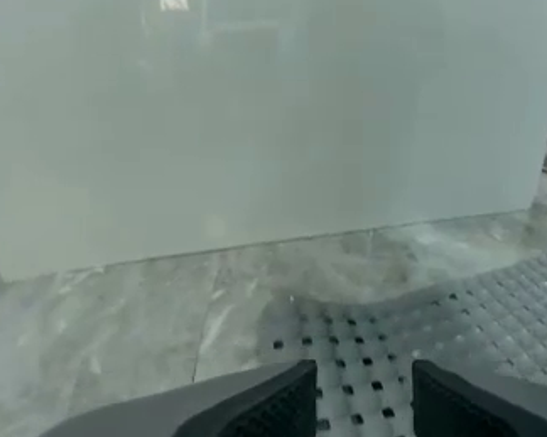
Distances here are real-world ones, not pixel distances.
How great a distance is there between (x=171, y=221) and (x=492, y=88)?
61.8cm

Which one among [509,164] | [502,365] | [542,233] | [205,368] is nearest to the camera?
[502,365]

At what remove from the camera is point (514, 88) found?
1.020ft

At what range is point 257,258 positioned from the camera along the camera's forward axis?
1.417 ft

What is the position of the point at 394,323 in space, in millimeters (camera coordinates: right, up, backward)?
(128, -118, -247)

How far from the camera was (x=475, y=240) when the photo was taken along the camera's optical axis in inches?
13.60

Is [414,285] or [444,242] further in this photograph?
[444,242]

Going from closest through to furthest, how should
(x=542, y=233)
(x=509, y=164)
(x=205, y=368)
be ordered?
1. (x=205, y=368)
2. (x=542, y=233)
3. (x=509, y=164)

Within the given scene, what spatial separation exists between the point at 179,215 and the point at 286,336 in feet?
0.938

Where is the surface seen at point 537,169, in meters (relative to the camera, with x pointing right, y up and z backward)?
(0.573, 0.130, -0.368)

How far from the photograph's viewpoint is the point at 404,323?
242 mm

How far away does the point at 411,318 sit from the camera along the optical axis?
9.66 inches

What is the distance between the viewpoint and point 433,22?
0.290m

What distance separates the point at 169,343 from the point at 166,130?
29.5 centimetres

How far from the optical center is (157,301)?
38.6 cm

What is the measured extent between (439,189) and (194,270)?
462mm

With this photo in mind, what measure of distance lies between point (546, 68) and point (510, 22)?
0.452 ft

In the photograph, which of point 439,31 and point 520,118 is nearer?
point 439,31

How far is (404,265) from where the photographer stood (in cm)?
33.3

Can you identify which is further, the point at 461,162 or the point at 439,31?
the point at 461,162

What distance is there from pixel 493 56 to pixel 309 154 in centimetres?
37.4

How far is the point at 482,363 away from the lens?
0.167 metres

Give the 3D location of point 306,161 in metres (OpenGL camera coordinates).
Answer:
(0.050, 0.092, -0.407)
